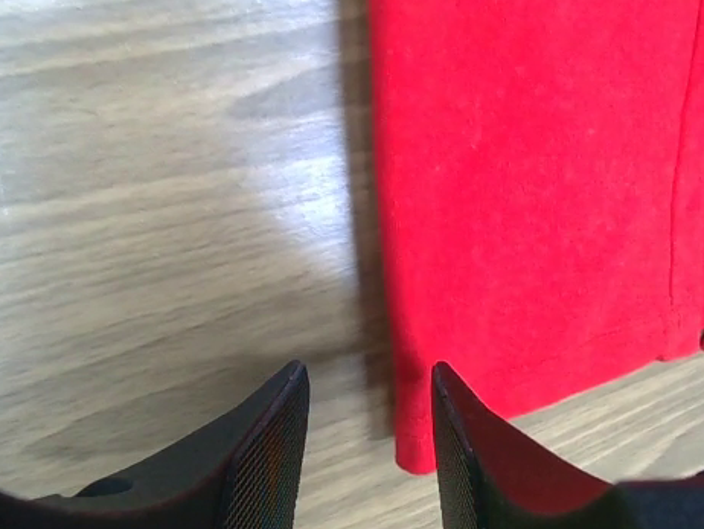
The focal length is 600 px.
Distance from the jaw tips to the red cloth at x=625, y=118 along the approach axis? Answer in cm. 6.7 centimetres
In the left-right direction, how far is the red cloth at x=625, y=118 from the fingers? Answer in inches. Right by 2.9 inches
